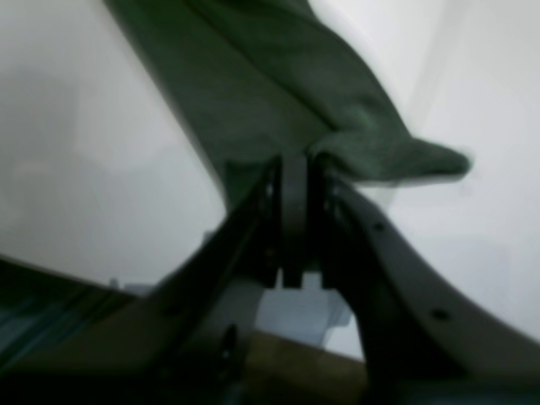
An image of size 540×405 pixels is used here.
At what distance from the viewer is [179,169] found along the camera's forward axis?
0.473ft

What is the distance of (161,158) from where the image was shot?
14.4 centimetres

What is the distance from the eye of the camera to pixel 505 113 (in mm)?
122

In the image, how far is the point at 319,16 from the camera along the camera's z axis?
0.118 m

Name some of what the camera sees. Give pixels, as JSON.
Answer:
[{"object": "t-shirt", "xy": [260, 84]}]

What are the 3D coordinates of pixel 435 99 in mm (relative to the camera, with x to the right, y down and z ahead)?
(70, -44, 123)

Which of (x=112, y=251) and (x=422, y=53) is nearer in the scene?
(x=422, y=53)

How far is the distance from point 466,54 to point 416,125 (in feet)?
0.108

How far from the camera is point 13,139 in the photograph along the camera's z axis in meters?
0.147

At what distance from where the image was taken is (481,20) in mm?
111

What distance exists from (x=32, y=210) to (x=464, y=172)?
20.3 centimetres

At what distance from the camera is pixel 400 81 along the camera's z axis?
12.2 centimetres

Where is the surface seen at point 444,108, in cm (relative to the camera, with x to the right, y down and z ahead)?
(7.5, -4.0, 12.4)

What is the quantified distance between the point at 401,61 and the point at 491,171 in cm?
6.7

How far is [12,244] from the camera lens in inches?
6.56

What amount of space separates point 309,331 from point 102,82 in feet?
0.493
